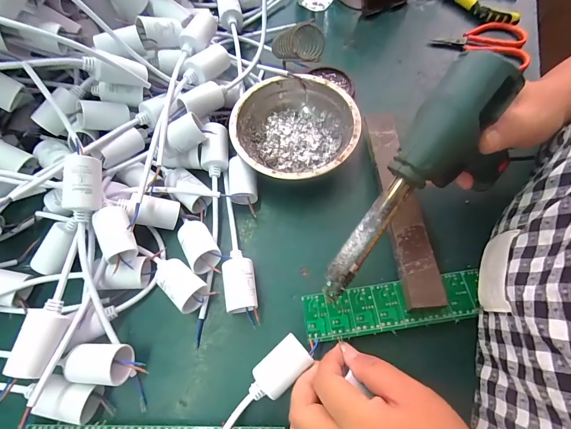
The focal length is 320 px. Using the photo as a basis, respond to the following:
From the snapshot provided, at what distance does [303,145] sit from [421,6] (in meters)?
0.270

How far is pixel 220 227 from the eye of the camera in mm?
321

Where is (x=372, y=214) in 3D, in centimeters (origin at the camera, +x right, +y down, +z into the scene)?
(5.8, 0.0, 21.6)

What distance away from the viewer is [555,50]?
713 millimetres

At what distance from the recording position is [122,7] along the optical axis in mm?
346

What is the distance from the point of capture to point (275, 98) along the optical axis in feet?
1.174

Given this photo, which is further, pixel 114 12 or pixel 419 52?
pixel 419 52

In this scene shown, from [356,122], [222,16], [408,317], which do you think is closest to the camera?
[408,317]

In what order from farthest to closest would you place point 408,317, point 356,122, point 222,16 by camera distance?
point 222,16 > point 356,122 > point 408,317

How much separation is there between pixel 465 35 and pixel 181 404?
19.65 inches

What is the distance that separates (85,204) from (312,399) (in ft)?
0.754

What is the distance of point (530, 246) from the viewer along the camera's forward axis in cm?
20.6

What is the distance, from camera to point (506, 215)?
247 mm

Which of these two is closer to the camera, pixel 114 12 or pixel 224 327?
pixel 224 327

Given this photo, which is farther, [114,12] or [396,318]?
[114,12]

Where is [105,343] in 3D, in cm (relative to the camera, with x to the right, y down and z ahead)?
(-14.5, 10.4, 25.9)

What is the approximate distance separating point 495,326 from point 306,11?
43.2 cm

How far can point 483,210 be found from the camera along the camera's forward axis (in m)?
0.319

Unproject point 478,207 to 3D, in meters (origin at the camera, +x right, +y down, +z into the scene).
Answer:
(0.193, -0.007, 0.321)

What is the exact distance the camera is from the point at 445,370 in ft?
0.863

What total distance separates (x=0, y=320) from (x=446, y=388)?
15.08 inches

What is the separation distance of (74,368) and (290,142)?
10.76 inches

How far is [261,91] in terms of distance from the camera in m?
0.347
